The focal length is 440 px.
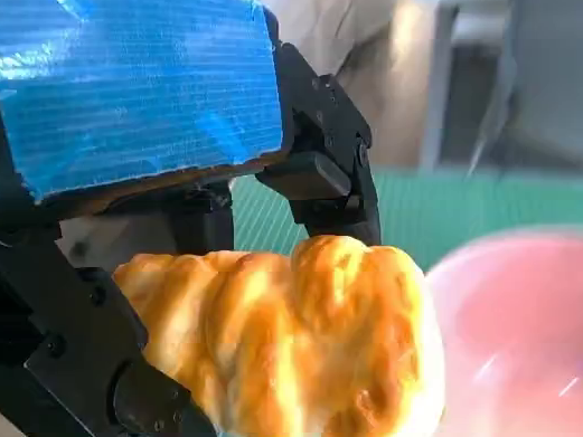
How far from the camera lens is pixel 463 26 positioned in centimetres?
105.7

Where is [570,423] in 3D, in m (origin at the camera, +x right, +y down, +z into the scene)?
(0.164, 0.121, 0.258)

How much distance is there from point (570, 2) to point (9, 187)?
1.024 metres

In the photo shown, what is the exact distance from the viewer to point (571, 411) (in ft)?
0.863

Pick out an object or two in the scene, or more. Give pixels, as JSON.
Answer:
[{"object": "bread", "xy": [294, 349]}]

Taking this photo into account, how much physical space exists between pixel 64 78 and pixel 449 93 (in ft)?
4.644

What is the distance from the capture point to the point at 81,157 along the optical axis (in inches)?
2.23

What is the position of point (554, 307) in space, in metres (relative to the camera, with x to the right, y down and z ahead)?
(0.161, 0.055, 0.272)

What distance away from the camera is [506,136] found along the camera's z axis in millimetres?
1072

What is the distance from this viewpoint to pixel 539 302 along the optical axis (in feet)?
0.894

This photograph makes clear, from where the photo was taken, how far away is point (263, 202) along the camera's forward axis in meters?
0.474

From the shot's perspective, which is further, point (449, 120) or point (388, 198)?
point (449, 120)

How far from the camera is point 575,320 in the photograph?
0.885 feet

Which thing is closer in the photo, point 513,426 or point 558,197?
point 513,426

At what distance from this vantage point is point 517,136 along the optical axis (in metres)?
1.054

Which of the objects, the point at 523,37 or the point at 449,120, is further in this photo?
the point at 449,120

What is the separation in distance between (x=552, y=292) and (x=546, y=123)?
0.860m

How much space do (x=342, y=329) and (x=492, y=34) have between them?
1.104 m
